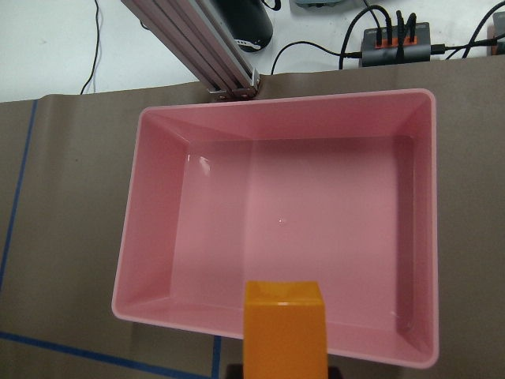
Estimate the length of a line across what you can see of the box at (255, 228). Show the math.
Physical size ≈ 32.2 cm
Endpoints: (124, 228), (436, 228)
Size in pixels = 436 - 124 = 312 px
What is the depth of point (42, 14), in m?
0.87
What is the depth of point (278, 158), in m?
0.48
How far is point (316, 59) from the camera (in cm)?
60.5
